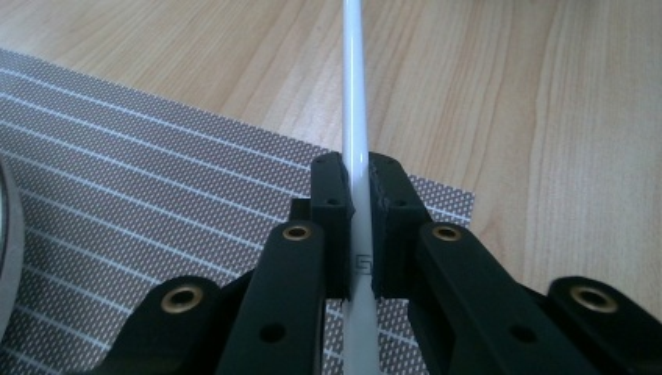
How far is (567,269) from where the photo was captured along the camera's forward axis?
126 mm

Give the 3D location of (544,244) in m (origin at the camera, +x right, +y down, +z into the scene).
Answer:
(0.083, 0.022, 0.130)

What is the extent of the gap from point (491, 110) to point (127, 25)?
0.646 feet

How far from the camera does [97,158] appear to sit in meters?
0.150

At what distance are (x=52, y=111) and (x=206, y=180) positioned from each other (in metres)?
0.089

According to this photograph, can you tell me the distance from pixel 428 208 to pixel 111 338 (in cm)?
12.7

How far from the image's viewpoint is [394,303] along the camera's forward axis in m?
0.112

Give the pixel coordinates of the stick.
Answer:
[355,117]

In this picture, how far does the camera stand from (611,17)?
0.182m

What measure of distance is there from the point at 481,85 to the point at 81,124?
0.191 m

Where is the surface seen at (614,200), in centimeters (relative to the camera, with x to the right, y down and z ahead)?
(11.6, 0.5, 13.7)

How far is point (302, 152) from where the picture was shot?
0.489 feet

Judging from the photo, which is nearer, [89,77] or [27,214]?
[27,214]

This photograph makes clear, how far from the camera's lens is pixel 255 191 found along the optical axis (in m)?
0.141

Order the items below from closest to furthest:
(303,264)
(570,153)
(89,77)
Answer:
(303,264), (570,153), (89,77)

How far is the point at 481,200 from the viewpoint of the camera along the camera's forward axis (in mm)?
138

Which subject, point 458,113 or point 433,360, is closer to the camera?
point 433,360

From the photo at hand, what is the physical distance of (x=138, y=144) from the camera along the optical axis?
0.500 ft

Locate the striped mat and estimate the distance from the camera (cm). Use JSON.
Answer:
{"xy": [141, 194], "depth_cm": 14.2}
